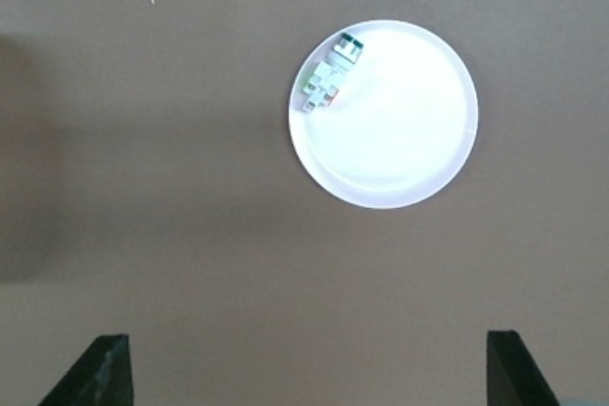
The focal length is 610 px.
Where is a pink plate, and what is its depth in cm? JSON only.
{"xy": [406, 138], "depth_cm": 60.5}
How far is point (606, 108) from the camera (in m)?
0.60
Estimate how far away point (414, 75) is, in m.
0.60
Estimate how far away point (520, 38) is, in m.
0.60
